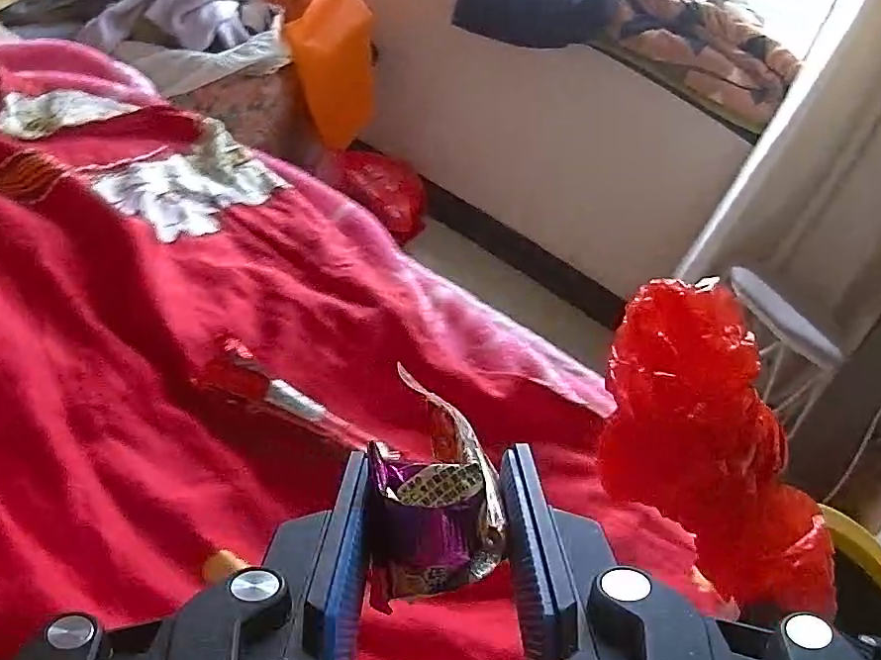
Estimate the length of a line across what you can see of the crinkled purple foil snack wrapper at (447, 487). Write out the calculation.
Physical size ≈ 2.2 cm
Edges: (373, 488), (496, 487)
Apparent size = √((496 − 373)² + (488 − 487)²) = 123 px
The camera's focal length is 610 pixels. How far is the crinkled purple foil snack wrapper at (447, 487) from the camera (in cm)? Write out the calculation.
Distance = focal length × physical size ÷ apparent size = 610 × 2.2 ÷ 123 = 10.9 cm
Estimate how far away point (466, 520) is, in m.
0.101
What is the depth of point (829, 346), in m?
1.037
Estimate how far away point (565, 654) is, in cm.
6.8
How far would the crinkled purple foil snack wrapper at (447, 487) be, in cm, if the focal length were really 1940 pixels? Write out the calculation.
Distance = focal length × physical size ÷ apparent size = 1940 × 2.2 ÷ 123 = 34.7 cm
